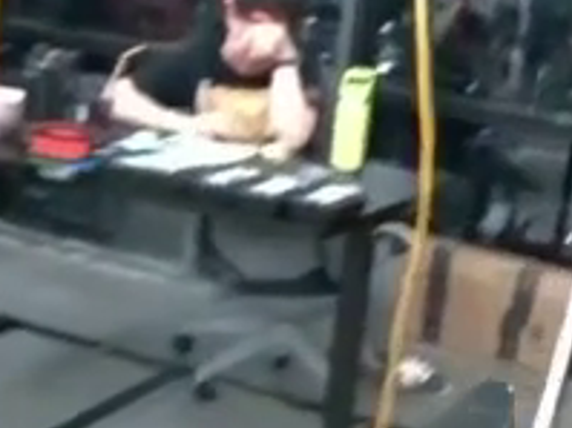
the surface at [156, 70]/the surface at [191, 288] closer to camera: surface at [156, 70]
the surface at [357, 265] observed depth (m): 2.27
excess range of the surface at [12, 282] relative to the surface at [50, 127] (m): 1.35
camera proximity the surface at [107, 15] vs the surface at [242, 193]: surface at [242, 193]
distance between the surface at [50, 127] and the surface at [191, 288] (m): 1.47
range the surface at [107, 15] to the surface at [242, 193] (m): 2.22
